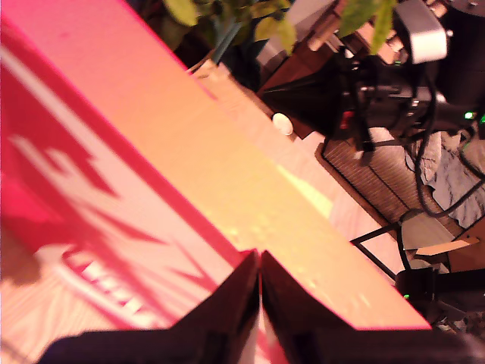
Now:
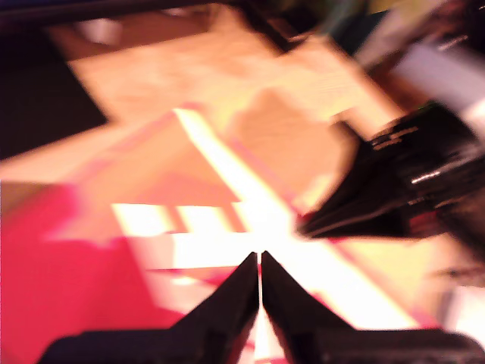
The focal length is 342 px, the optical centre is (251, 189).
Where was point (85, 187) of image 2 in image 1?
out of view
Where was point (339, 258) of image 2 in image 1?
hidden
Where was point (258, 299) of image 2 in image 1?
on the gripper
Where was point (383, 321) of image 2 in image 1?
hidden
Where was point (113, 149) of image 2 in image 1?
out of view
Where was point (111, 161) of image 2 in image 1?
out of view
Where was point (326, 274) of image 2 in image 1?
hidden
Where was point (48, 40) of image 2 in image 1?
out of view
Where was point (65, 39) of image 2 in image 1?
out of view
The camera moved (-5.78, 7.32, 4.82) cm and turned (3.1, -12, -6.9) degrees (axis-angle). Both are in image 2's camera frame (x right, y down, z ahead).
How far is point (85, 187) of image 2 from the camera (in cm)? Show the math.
In image 1: out of view, so can't triangulate
Estimated depth ~ 32.9 cm
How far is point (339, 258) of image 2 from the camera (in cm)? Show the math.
In image 1: hidden, so can't triangulate
Estimated depth ~ 43.9 cm
